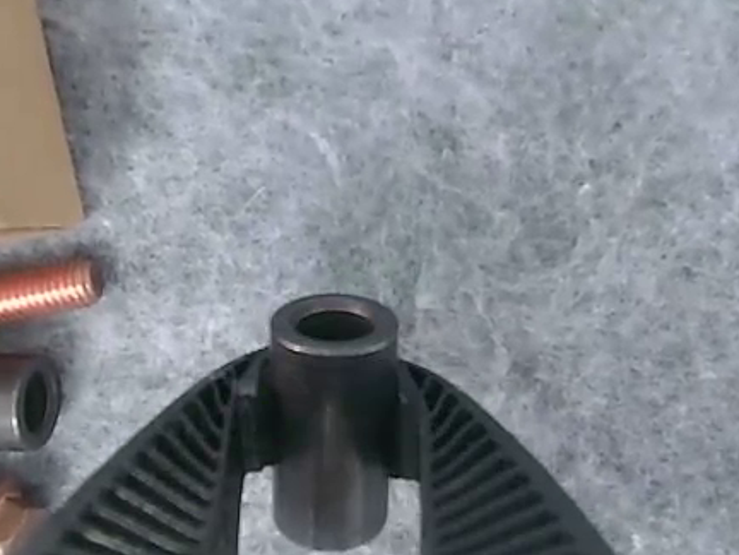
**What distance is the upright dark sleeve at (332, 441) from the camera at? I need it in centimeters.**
11.5 cm

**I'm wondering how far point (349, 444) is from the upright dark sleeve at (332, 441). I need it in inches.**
0.1 in

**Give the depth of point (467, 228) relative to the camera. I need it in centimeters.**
15.0 cm

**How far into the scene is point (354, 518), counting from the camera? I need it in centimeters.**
12.0 cm

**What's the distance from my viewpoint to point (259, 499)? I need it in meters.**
0.157 m

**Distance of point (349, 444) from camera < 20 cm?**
yep

